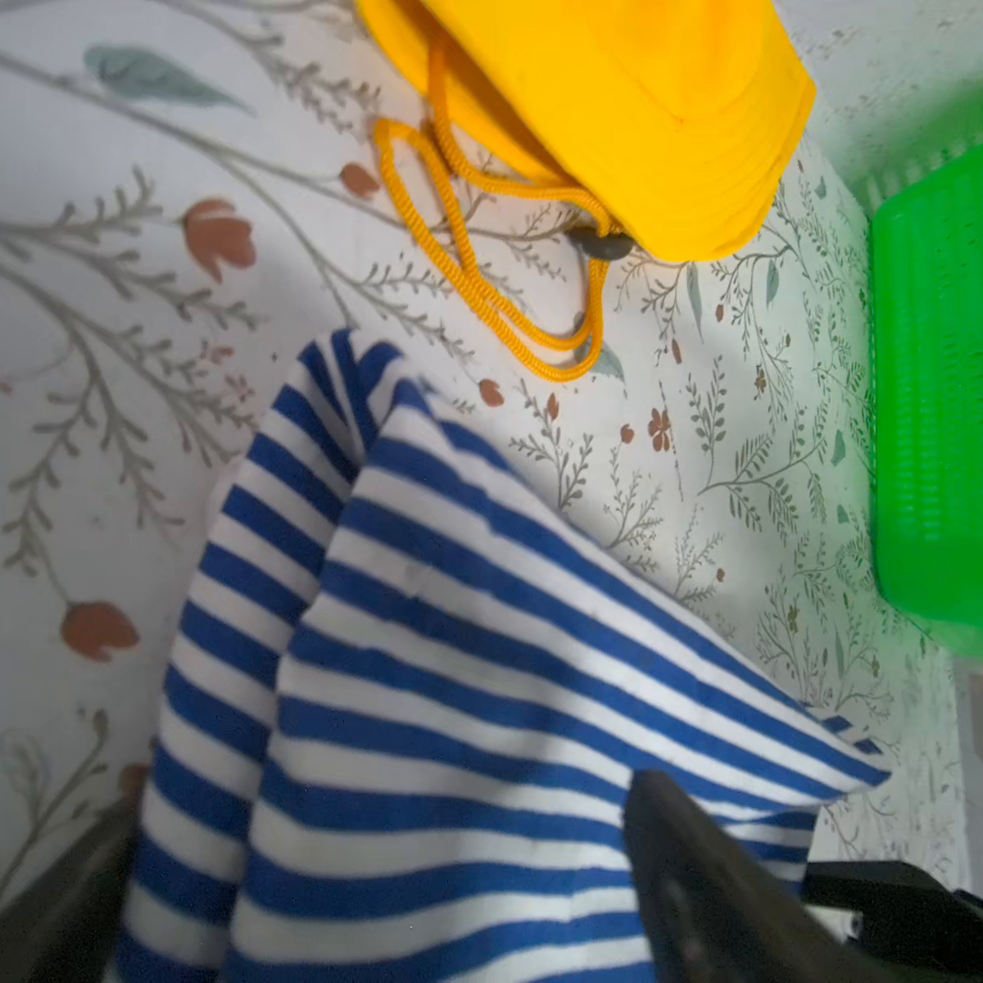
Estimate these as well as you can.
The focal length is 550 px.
Question: Forward distance along the tool axis, fingertips to the yellow hat at x=645, y=100? Report lengths in inches. Answer in JSON.
Answer: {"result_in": 5.5}

Question: Do we move right or left to line up with the yellow hat at x=645, y=100? Answer in JSON.
Answer: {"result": "right"}

